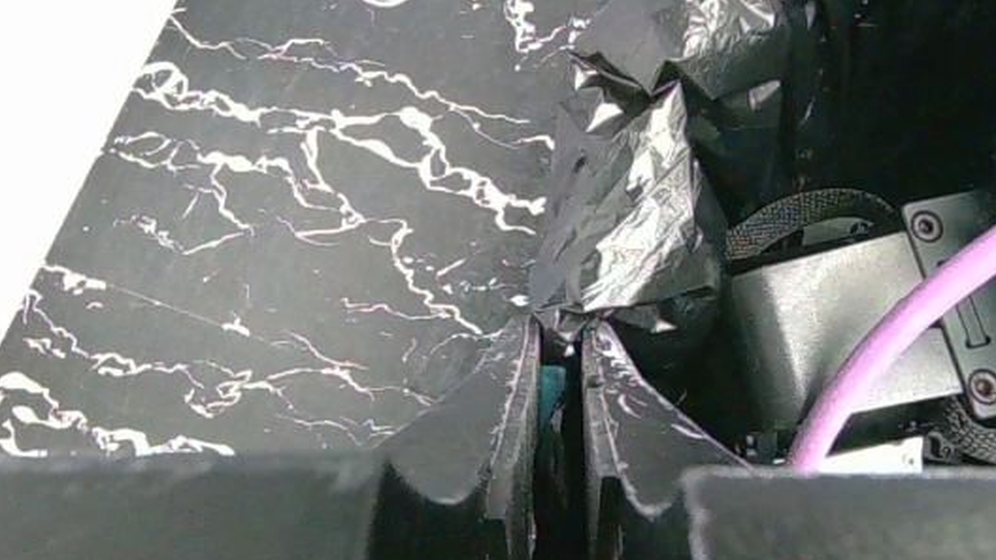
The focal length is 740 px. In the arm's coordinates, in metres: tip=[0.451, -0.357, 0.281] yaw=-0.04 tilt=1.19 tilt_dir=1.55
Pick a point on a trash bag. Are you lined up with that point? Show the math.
Trash bag: at (849, 40)
Where the gripper would land if lowered vertically: (559, 339)
Offset right in the picture ≈ 0.070 m
Offset up in the picture ≈ 0.077 m
Picture right, in the arm's axes = (cos(yaw), sin(yaw)) = (cos(-0.04), sin(-0.04)) = (0.999, -0.040)
Picture up, in the arm's axes = (-sin(yaw), cos(yaw)) = (0.040, 0.999)
Move = offset right × picture right + offset up × picture up = 0.070 × (0.999, -0.040) + 0.077 × (0.040, 0.999) = (0.073, 0.074) m
New position = tip + move = (0.451, -0.357) + (0.073, 0.074) = (0.524, -0.283) m
Distance to move = √(0.073² + 0.074²) = 0.104 m
Lined up (within 0.02 m)? 0.104 ≥ 0.02, so no
